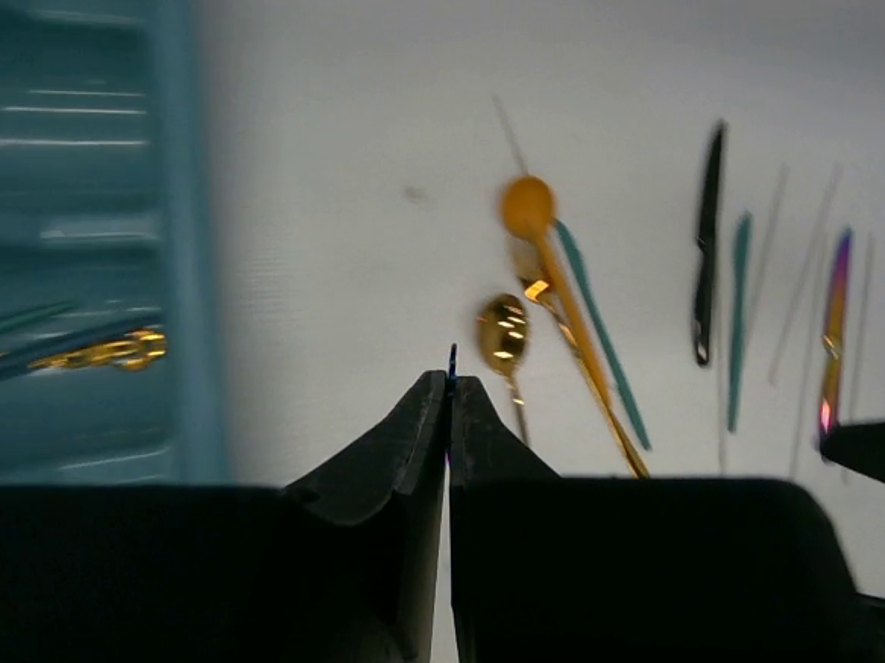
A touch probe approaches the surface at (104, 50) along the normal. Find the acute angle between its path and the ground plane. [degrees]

28°.

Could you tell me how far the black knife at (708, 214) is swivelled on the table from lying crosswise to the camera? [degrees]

80°.

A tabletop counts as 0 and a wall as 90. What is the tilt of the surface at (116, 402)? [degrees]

2°.

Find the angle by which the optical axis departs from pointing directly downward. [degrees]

18°.

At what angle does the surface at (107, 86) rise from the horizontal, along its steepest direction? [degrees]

39°.

